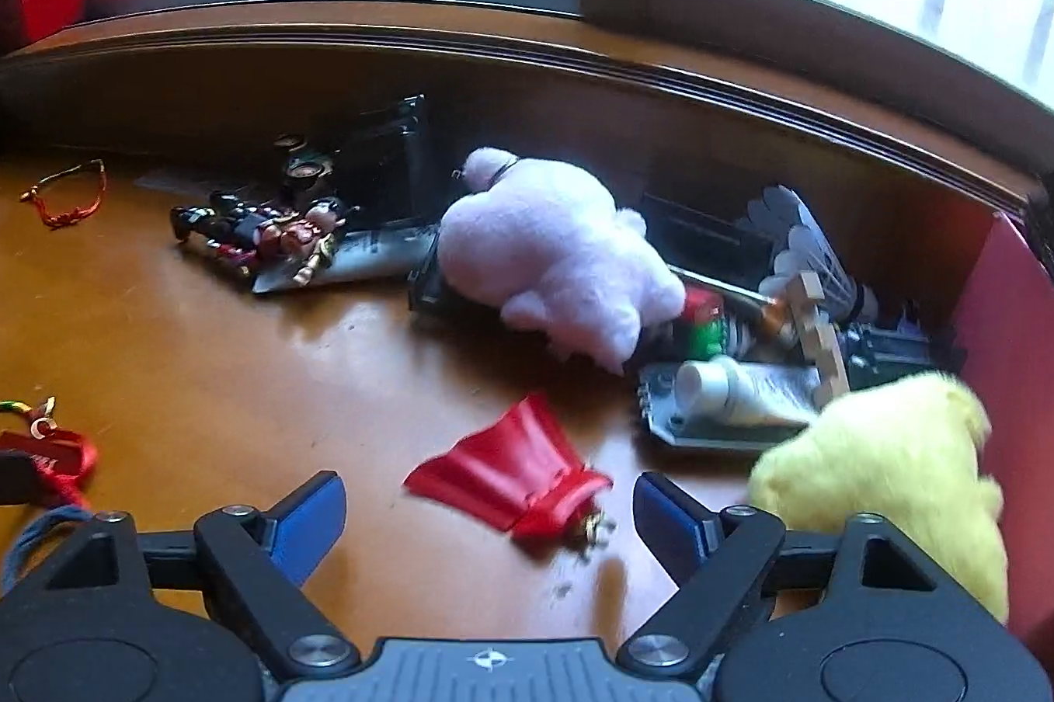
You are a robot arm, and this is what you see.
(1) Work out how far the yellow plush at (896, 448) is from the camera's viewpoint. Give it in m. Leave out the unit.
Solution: 0.141
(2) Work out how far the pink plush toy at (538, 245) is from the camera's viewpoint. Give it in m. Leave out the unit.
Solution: 0.205
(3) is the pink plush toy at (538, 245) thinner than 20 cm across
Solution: yes
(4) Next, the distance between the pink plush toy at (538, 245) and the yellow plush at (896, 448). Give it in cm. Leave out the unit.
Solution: 13.9
